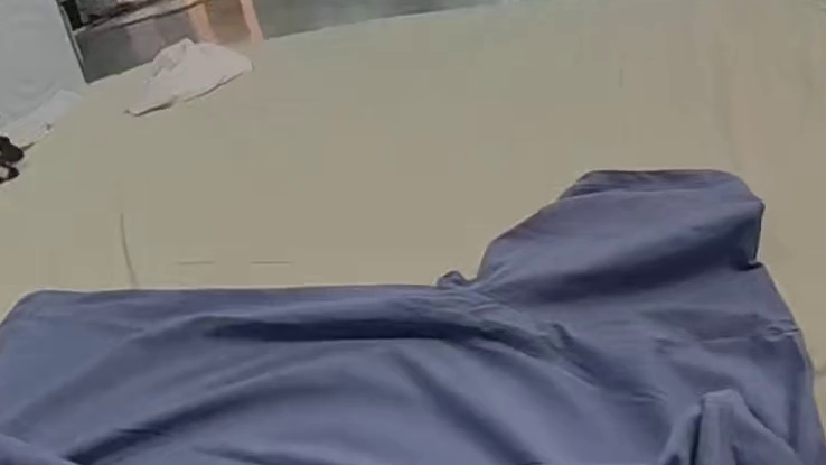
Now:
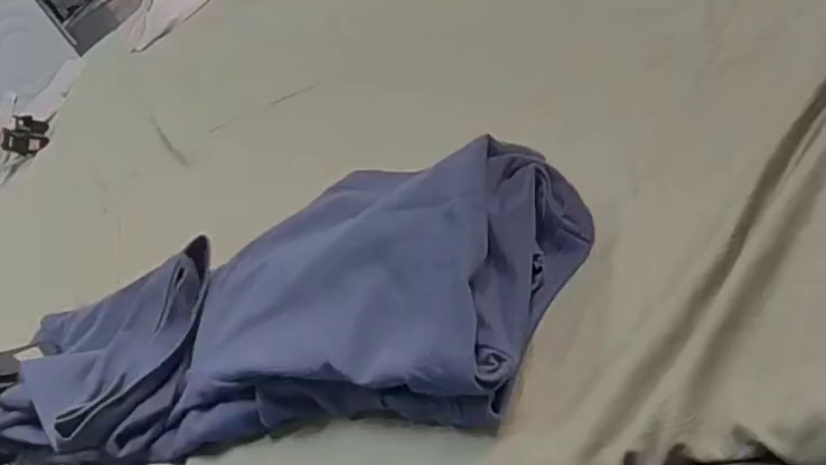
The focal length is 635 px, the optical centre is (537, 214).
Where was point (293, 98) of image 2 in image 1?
[270, 262]
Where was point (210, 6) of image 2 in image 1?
[216, 95]
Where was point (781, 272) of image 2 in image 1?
out of view
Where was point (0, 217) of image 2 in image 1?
out of view
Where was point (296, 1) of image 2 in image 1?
[301, 134]
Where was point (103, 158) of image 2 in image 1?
[61, 231]
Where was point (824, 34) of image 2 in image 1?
out of view
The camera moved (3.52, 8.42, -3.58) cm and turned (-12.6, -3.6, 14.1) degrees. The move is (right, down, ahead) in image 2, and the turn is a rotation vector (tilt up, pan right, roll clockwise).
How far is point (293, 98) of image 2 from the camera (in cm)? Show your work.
Same point in image 1: (270, 262)
Lens distortion: too large to triangulate
Depth by eye ~ 54.5 cm
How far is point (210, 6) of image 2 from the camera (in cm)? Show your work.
Same point in image 1: (216, 95)
Lens distortion: too large to triangulate
Depth by eye ~ 93.4 cm
